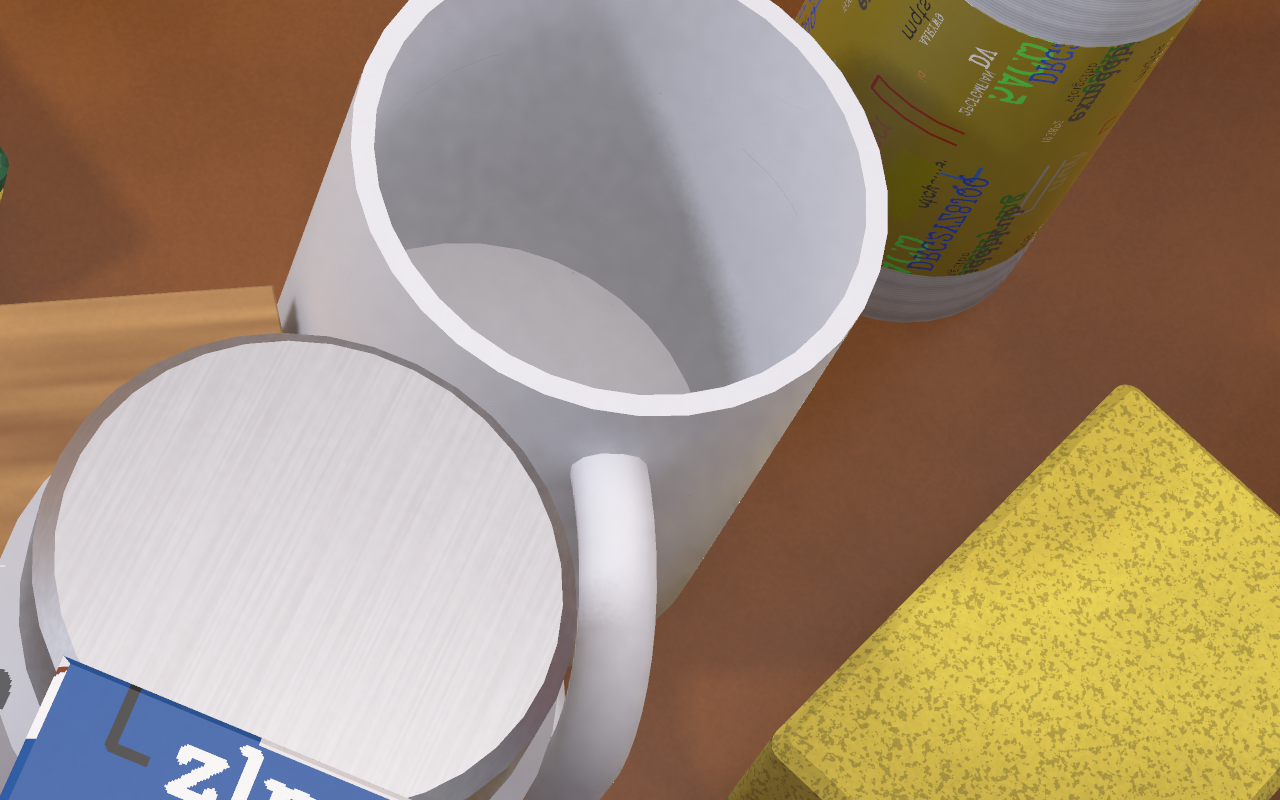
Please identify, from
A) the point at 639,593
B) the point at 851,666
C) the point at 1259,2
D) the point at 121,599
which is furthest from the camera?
the point at 1259,2

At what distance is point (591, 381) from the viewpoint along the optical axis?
574 mm

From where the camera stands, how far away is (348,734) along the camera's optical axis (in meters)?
0.386

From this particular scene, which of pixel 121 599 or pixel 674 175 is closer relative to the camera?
pixel 121 599

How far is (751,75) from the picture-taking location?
20.68 inches

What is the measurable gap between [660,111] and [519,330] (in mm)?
49

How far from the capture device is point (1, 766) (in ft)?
1.326

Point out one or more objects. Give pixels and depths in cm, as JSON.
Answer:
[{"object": "mug", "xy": [604, 270], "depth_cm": 57.9}]

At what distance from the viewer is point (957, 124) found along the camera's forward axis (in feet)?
1.802

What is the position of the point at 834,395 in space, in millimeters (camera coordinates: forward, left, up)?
(589, -30, 1)

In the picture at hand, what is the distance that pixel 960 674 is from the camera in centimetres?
53.5

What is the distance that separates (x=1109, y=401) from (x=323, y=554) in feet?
0.649

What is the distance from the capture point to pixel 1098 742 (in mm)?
536

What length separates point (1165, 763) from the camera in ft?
1.762

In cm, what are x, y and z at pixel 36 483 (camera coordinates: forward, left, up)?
(49.7, 7.8, -1.1)

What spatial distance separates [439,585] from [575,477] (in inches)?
3.82

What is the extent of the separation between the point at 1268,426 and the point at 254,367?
0.813ft

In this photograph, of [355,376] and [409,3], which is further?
[409,3]
